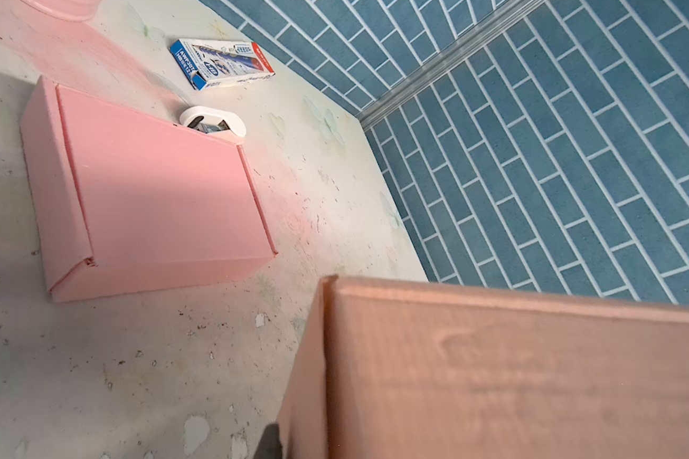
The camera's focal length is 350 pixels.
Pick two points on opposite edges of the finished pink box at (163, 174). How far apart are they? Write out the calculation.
True size ≈ 15.5 cm
Opposite edges: (32, 193), (246, 163)
Apparent size = √((246 − 32)² + (193 − 163)²) = 216 px
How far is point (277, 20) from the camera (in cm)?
58.6
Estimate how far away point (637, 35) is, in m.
0.634
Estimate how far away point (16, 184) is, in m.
0.200
